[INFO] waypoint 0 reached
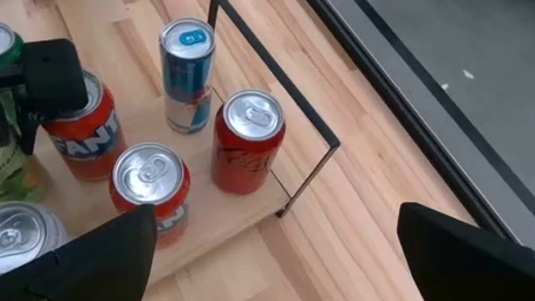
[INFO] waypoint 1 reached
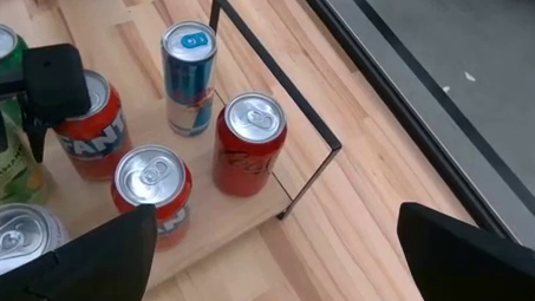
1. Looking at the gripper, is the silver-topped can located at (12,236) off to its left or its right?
Left.
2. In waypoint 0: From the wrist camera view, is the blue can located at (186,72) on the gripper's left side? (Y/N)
Y.
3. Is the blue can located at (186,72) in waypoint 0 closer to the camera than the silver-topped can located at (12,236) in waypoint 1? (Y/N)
N.
